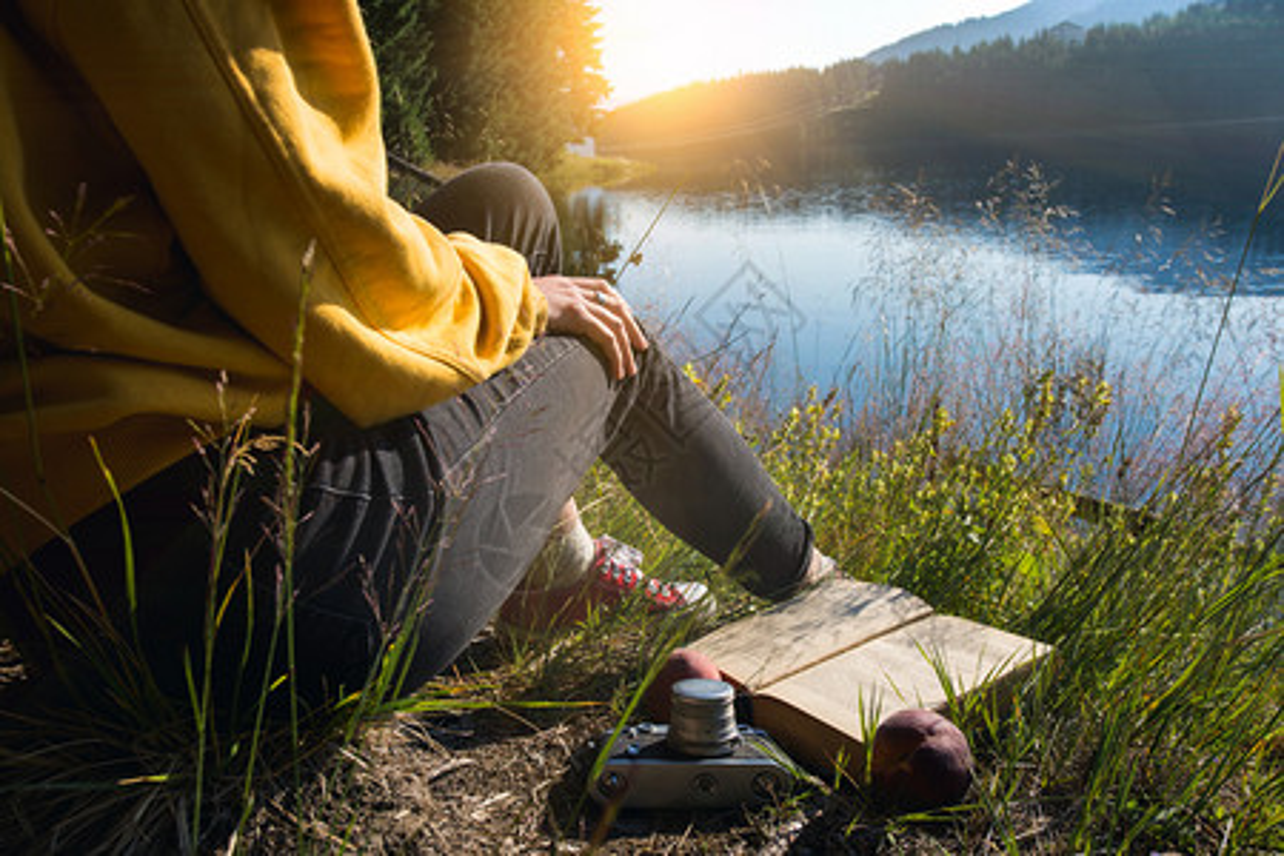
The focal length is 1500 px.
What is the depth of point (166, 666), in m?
0.940
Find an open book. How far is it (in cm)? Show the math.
Position in the image: (857, 666)
Edge pixels: (726, 677), (1048, 649)
Size in pixels = √((1048 - 726)² + (677 - 649)²) = 323 px
Real size ≈ 27.0 cm
Depth = focal length × real size / size in pixels = 1500 × 27.0 / 323 = 125.4 cm
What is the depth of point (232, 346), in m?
0.881
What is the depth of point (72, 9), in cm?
81.7
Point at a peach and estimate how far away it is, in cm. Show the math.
Position in the image: (674, 674)
Edge pixels: (643, 709), (703, 654)
Size in pixels = √((703 - 643)² + (709 - 654)²) = 81 px
Real size ≈ 6.5 cm
Depth = focal length × real size / size in pixels = 1500 × 6.5 / 81 = 120.4 cm
